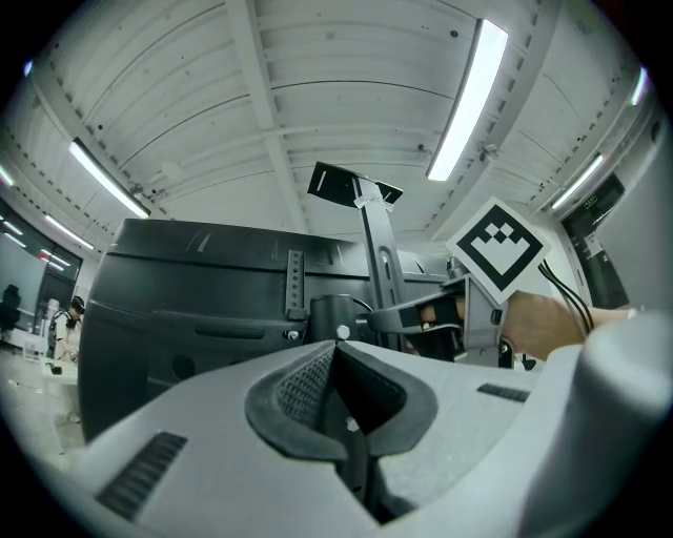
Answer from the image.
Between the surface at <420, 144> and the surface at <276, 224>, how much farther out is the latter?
Depth difference is 0.977 metres.

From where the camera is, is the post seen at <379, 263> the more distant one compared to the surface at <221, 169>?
No

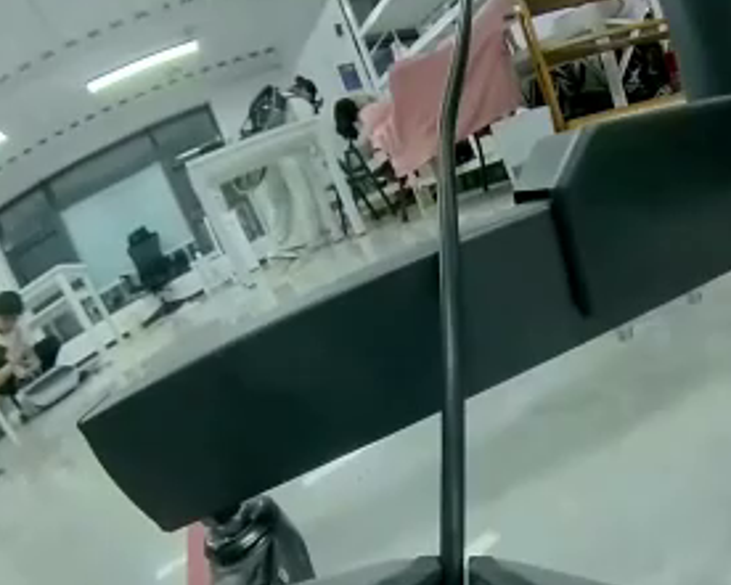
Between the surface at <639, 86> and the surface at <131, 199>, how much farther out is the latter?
Depth difference is 3.653 metres.

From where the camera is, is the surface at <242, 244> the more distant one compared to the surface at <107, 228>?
No

